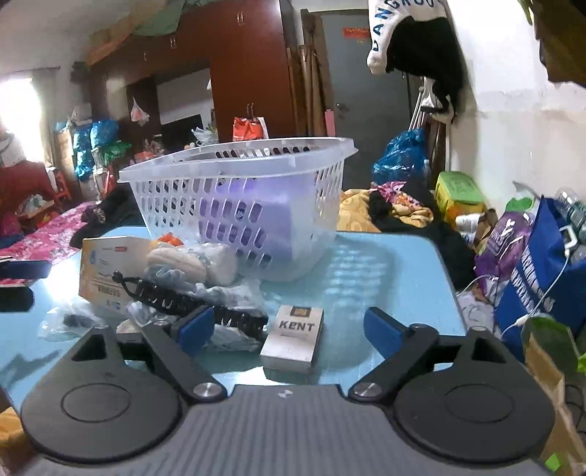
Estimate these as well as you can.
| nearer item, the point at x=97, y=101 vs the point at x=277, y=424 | point at x=277, y=424 |
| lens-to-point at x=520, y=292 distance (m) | 0.43 |
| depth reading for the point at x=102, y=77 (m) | 2.32 |
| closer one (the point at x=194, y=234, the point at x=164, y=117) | point at x=194, y=234 |
